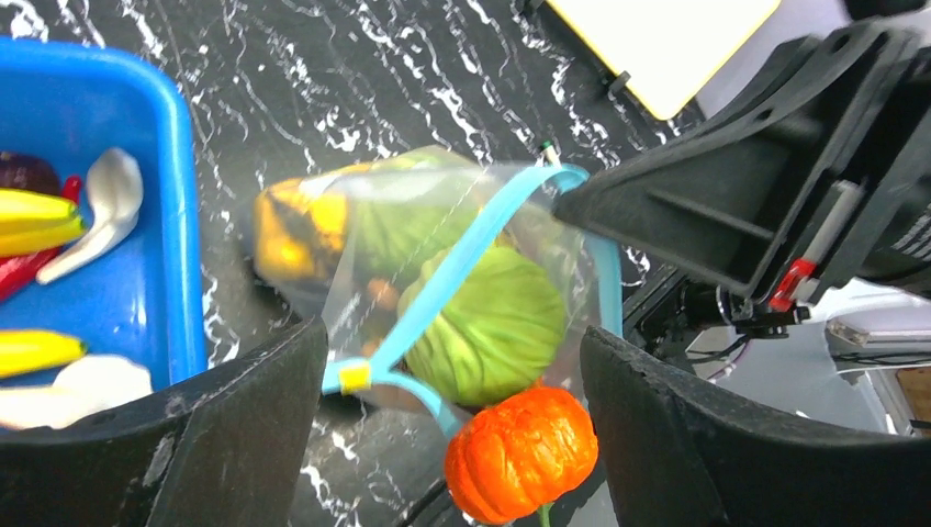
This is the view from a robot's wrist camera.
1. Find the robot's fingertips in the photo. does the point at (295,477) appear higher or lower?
Lower.
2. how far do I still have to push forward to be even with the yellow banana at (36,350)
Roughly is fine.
3 inches.
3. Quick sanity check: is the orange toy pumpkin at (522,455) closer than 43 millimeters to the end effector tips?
No.
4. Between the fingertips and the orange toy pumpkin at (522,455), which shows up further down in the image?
The orange toy pumpkin at (522,455).
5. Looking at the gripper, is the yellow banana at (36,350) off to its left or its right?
Left.
